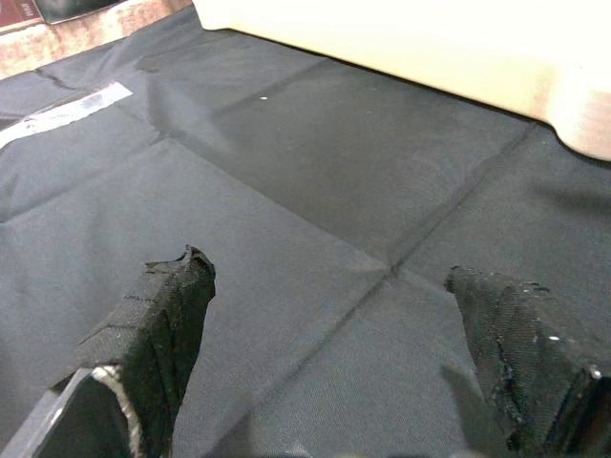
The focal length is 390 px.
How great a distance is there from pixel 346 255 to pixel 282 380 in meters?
0.079

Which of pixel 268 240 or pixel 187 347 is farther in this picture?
pixel 268 240

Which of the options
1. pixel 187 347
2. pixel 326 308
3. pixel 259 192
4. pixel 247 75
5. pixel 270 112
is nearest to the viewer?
pixel 187 347

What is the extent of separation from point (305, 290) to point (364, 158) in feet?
0.395

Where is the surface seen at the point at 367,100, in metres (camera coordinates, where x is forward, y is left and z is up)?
(0.341, -0.051, 0.112)

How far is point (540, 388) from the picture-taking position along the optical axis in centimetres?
6.9

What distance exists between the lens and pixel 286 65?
1.338 ft

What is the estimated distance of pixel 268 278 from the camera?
8.64 inches

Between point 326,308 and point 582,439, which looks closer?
point 582,439

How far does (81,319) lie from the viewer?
0.215 meters

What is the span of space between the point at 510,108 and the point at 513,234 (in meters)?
0.127

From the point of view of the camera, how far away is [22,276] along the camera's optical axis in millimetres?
241

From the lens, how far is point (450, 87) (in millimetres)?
320

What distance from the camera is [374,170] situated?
10.81 inches

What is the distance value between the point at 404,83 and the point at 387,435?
0.976 ft

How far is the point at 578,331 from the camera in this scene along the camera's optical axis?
67 mm

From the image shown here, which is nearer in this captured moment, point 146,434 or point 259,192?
point 146,434

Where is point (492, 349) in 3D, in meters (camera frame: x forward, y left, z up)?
(0.085, -0.040, -0.027)

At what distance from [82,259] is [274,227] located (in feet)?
0.408

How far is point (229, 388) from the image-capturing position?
0.178 m

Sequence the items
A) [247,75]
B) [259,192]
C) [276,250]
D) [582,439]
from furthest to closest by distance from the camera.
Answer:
1. [247,75]
2. [259,192]
3. [276,250]
4. [582,439]

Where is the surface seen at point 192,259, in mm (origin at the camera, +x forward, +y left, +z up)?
(94, 28, -8)

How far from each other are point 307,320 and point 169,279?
0.124m
